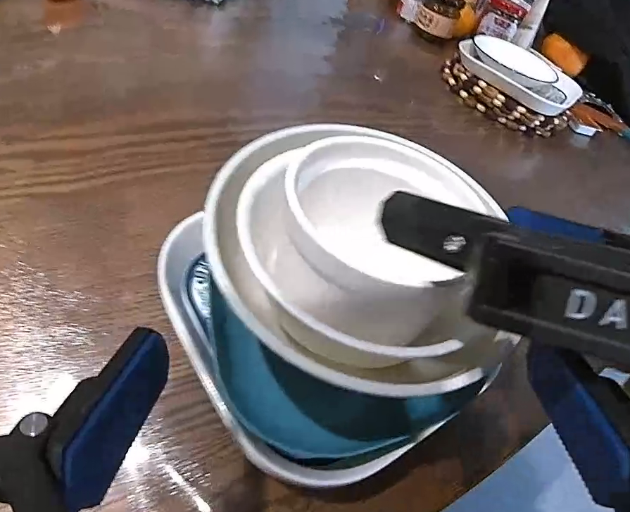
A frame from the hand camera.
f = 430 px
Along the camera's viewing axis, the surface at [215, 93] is 32.9 cm out.
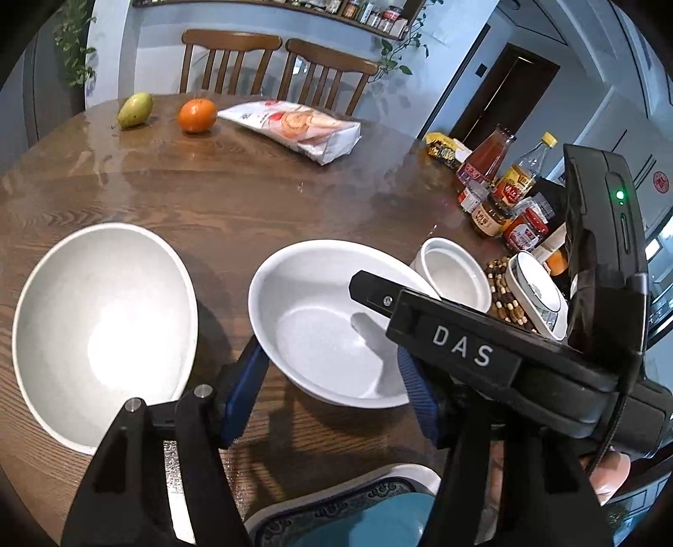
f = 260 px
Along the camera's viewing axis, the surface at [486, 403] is 6.8 cm out.
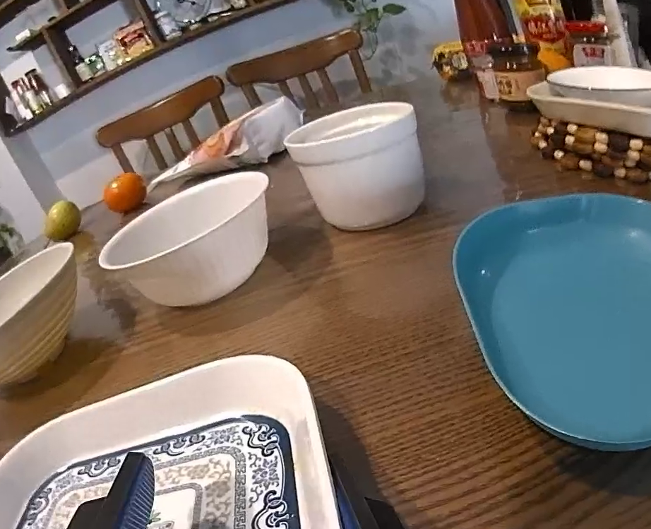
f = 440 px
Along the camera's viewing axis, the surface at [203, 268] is 21.9 cm out.
